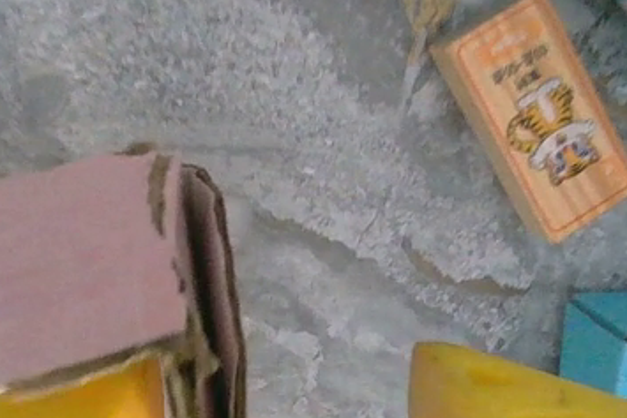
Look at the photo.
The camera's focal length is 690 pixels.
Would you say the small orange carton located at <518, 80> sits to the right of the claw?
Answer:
Yes
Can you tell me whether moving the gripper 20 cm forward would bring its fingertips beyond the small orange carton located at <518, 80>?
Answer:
Yes
